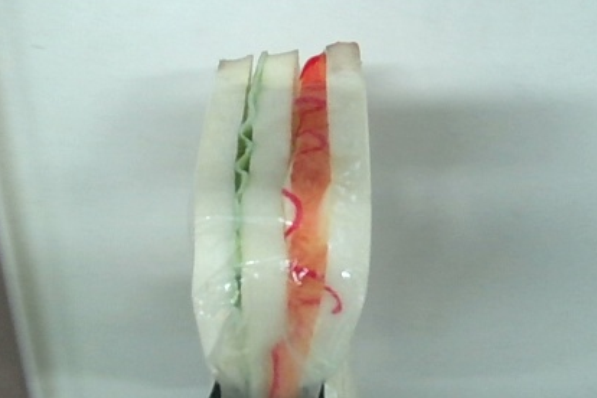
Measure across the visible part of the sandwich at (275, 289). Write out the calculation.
Real size ≈ 4.2 cm
Edge pixels: (192, 288), (366, 292)
Apparent size = sqrt((366 - 192)^2 + (292 - 288)^2) = 174 px
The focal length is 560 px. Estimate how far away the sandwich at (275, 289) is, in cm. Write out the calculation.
Distance from the camera = focal length * real size / apparent size = 560 * 4.2 / 174 = 13.5 cm
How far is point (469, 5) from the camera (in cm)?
23.0
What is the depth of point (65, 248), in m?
0.26
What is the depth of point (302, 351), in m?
0.13
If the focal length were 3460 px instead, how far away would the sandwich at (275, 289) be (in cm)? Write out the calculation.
Distance from the camera = focal length * real size / apparent size = 3460 * 4.2 / 174 = 83.5 cm
